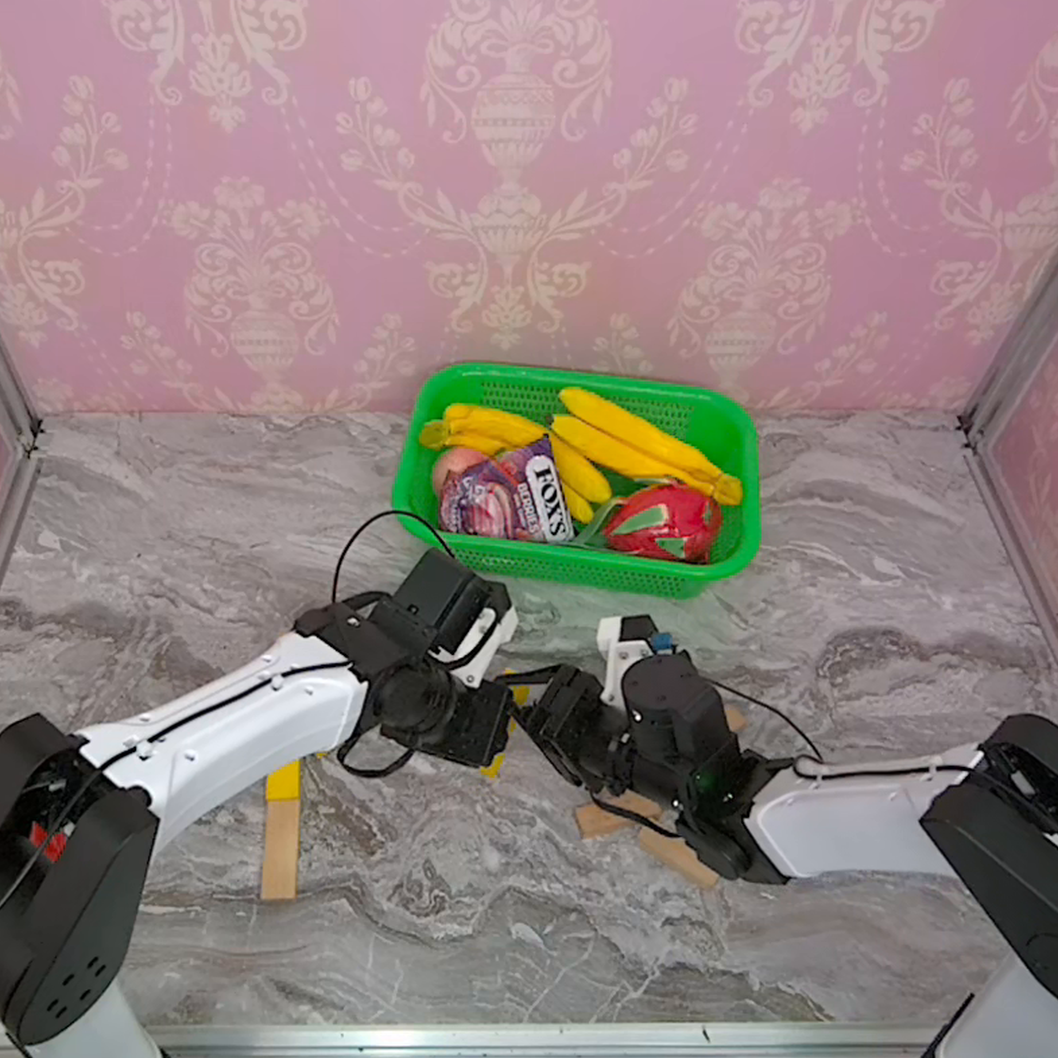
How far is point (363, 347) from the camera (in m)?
1.176
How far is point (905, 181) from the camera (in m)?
1.010
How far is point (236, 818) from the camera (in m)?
0.917
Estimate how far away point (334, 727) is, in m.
0.606
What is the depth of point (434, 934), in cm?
85.2
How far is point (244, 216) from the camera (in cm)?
104.3
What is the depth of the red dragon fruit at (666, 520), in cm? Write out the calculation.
Edge pixels: (610, 508), (721, 531)
Real size ~ 11.5 cm
Size in the image = sqrt((721 - 610)**2 + (531 - 508)**2) = 113 px
Focal length ~ 1000 px
Depth = focal length * real size / size in the image = 1000 * 11.5 / 113 = 101.8 cm
